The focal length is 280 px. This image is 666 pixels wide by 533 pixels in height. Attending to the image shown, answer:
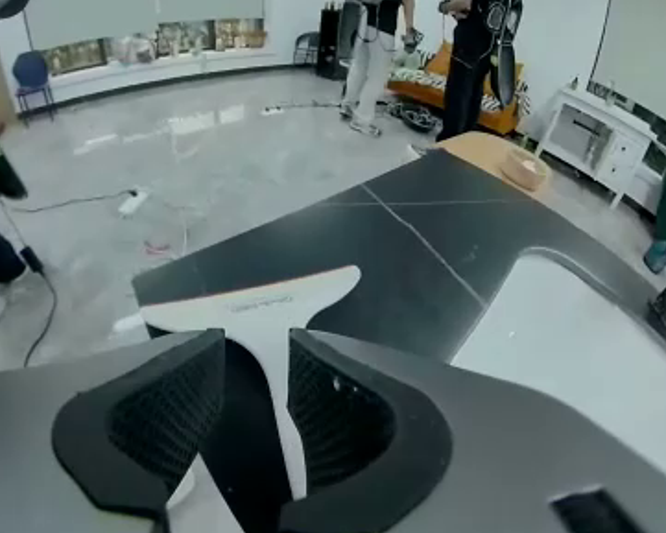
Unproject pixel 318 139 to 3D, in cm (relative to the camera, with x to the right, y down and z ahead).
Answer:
(-8.2, -100.0, 207.4)

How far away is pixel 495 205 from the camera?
0.345 metres

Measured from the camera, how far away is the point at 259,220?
4.446 feet

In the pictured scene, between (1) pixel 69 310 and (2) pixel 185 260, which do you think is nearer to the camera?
(2) pixel 185 260

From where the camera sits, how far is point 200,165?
5.233 ft

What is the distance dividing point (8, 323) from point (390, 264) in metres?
1.424

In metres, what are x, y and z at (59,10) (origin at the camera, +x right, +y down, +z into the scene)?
(-2.984, -2.855, 1.262)

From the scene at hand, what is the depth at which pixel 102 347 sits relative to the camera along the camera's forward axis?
790 mm

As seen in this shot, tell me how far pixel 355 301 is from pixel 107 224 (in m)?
1.486

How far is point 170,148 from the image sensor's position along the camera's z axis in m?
1.668

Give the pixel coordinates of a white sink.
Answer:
(604, 355)

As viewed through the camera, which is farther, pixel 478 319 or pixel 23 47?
pixel 23 47

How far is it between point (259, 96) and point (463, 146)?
2407mm

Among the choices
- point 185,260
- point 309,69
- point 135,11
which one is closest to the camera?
point 185,260

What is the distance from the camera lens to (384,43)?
1.742 m

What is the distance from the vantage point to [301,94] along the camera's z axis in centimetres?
282.9

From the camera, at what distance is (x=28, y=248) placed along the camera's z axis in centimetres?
78.4

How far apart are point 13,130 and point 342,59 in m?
3.934
